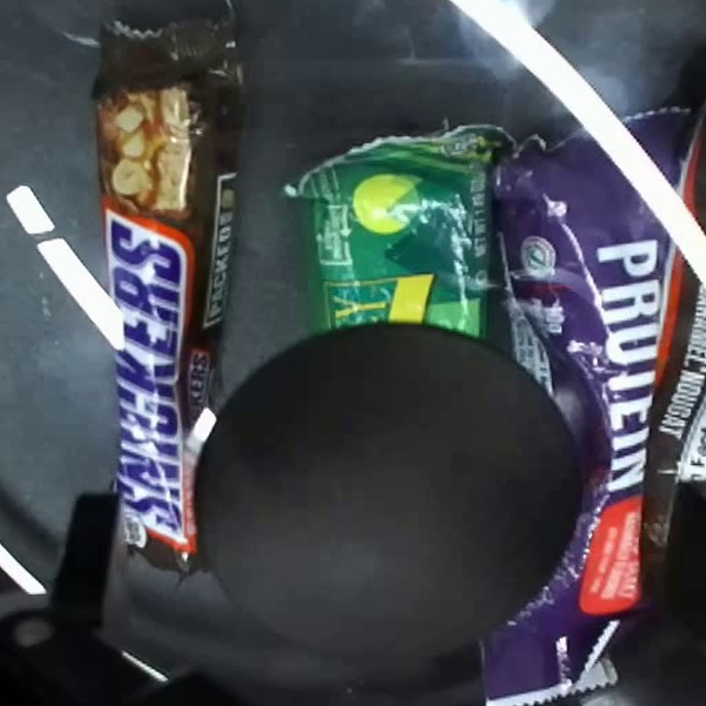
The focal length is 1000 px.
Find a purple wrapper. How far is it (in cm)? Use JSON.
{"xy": [586, 242], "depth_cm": 21.9}
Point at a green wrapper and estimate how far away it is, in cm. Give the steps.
Position in the image: (397, 201)
Edge pixels: (310, 225), (489, 232)
Size in the image = √((489 − 310)² + (232 − 225)²) = 179 px
Real size ≈ 4.0 cm
Depth = focal length × real size ÷ size in the image = 1000 × 4.0 ÷ 179 = 22.3 cm
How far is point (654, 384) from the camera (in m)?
0.231
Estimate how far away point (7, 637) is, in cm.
11.1
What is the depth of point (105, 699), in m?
0.099
